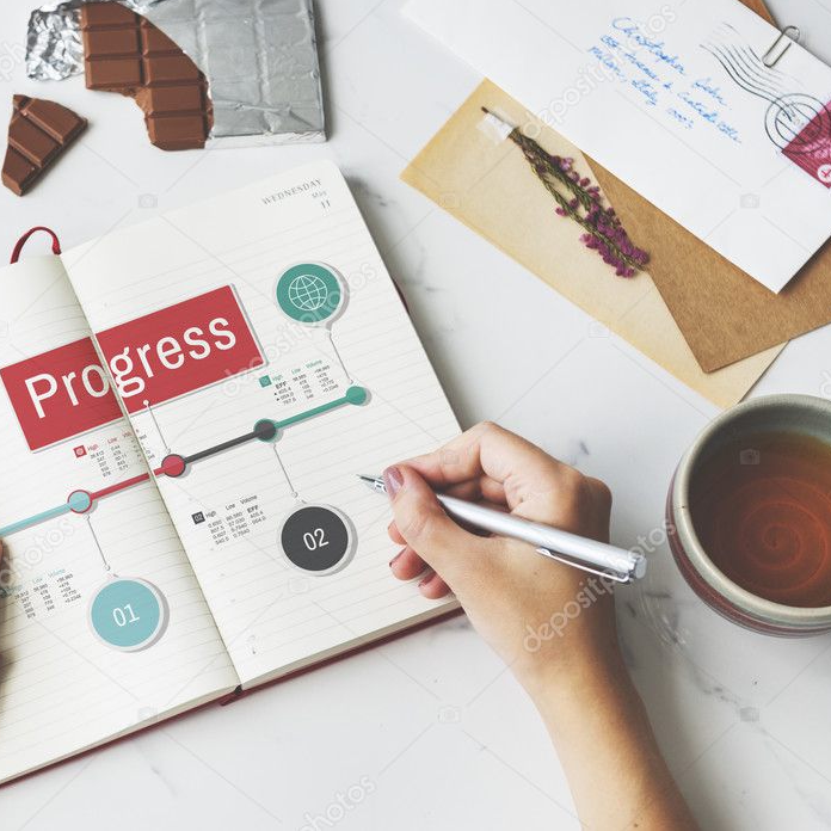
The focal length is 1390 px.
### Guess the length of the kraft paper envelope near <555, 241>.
about 7.7 inches

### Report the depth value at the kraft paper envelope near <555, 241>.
about 26.6 inches

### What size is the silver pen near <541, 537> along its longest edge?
about 4.8 inches

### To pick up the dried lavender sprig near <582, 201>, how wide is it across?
about 0.7 inches

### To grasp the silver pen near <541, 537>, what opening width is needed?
about 0.4 inches

